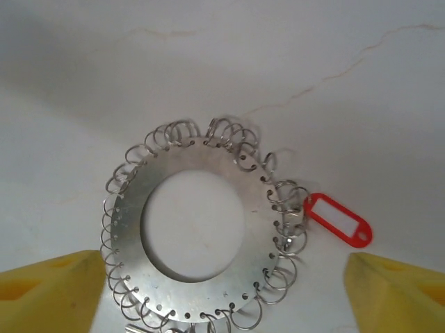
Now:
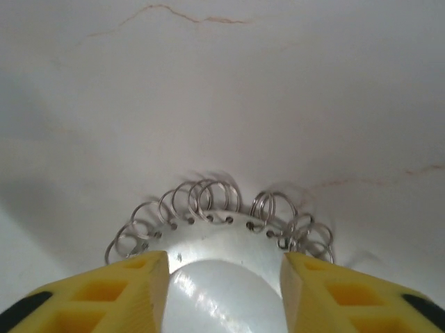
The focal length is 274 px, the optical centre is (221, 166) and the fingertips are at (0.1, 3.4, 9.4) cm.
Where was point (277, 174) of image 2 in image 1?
[221, 108]
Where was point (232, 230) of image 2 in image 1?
[194, 148]
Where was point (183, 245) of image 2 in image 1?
[162, 166]
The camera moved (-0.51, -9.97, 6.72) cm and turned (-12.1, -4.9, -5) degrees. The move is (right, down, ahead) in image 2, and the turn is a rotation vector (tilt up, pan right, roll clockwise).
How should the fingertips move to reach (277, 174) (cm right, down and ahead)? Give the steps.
Match in image 1: (221, 108)
Lens distortion: small
Without the rotation = (221, 108) rotated by (12.1, 4.9, 5) degrees = (254, 45)
Parallax in y = 45 − 174 = -129 px
Pixels from centre = 45 − 166 = -121 px
Depth = (focal length × move down − pixels from centre × move ahead) ÷ parallax = (274 × (-9.97) − (-121) × 6.72) ÷ (-129) = (-2731.78 − (-813.12)) ÷ (-129) = -1918.66 ÷ (-129) = 14.9 cm
Right of the camera = (x − centre x) × depth ÷ focal length = (277 − 221) × 14.9 ÷ 274 = 3.0 cm
Down from the camera = (y − centre y) × depth ÷ focal length = (174 − 166) × 14.9 ÷ 274 = 0.4 cm
Offset = (right, down, depth) − fingertips = (3.0, 0.4, 14.9) − (0.1, 3.4, 9.4) = (2.9, -3.0, 5.5) cm
Between the fingers? no
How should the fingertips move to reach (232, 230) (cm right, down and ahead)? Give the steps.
Match in image 1: (194, 148)
Lens distortion: small
Without the rotation = (194, 148) rotated by (12.1, 4.9, 5) degrees = (221, 87)
Parallax in y = 87 − 230 = -143 px
Pixels from centre = 87 − 166 = -79 px
Depth = (focal length × move down − pixels from centre × move ahead) ÷ parallax = (274 × (-9.97) − (-79) × 6.72) ÷ (-143) = (-2731.78 − (-530.88)) ÷ (-143) = -2200.9 ÷ (-143) = 15.4 cm
Right of the camera = (x − centre x) × depth ÷ focal length = (232 − 221) × 15.4 ÷ 274 = 0.6 cm
Down from the camera = (y − centre y) × depth ÷ focal length = (230 − 166) × 15.4 ÷ 274 = 3.6 cm
Offset = (right, down, depth) − fingertips = (0.6, 3.6, 15.4) − (0.1, 3.4, 9.4) = (0.5, 0.2, 6.0) cm
Between the fingers? no
